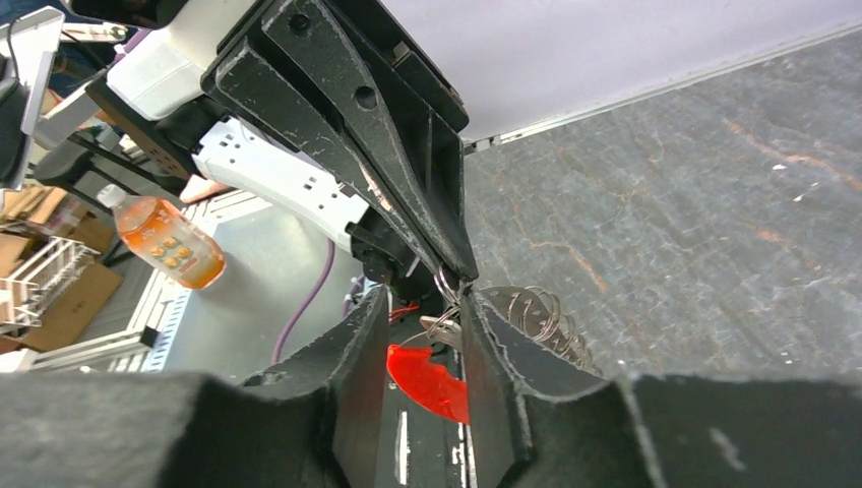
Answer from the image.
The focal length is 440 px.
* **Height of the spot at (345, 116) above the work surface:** 36 centimeters
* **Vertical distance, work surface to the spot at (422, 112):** 33 centimeters
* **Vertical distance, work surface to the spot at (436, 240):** 31 centimeters
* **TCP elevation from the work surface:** 32 centimeters
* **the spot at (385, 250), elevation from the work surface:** 13 centimeters
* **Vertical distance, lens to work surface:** 44 centimeters
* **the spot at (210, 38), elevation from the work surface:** 39 centimeters
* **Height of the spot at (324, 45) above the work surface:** 38 centimeters
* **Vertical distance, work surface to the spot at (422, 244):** 31 centimeters
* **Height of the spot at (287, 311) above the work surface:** 0 centimeters
